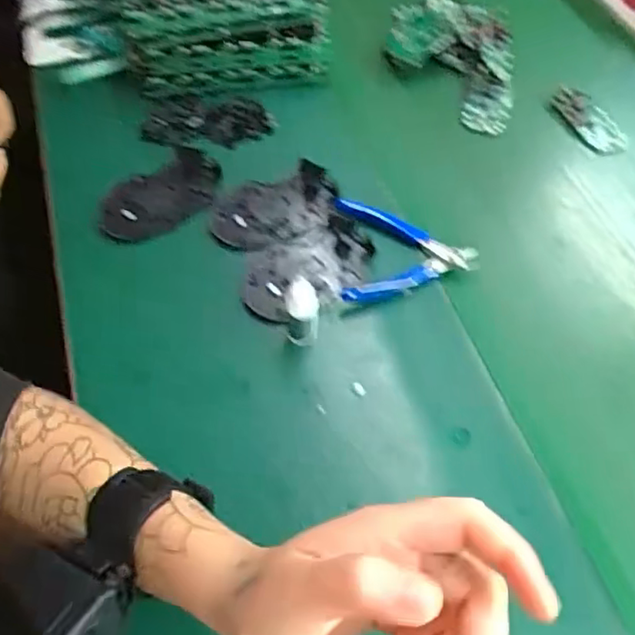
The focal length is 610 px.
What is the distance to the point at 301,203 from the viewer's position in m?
0.559

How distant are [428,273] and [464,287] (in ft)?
0.119

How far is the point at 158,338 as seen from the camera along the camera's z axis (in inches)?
18.66

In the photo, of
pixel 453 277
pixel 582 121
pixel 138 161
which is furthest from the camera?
pixel 582 121

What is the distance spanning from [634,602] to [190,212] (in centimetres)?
45.5

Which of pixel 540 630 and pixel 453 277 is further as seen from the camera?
pixel 453 277

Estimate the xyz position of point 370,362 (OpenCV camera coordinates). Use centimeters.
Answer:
(4.1, 3.5, 47.6)

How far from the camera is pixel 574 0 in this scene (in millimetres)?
835

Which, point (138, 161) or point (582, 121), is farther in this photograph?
point (582, 121)

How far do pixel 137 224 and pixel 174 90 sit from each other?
0.181 m

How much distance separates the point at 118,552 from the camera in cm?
31.0

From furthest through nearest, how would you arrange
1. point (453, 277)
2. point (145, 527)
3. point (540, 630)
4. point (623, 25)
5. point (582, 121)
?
point (623, 25)
point (582, 121)
point (453, 277)
point (540, 630)
point (145, 527)

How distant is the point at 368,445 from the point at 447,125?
36.8 cm

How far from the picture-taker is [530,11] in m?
0.813

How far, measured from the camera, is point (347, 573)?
0.714ft

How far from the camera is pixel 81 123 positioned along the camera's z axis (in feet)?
2.038

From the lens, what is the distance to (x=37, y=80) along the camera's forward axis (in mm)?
646

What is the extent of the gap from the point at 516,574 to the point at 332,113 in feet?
1.676

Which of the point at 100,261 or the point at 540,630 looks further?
the point at 100,261

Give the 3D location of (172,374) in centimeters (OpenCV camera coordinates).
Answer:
(-10.8, 4.2, 45.7)

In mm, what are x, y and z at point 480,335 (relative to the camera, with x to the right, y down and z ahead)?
(137, 15, 516)

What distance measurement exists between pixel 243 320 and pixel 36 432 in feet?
0.588

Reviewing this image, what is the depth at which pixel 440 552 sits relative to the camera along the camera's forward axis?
9.53 inches
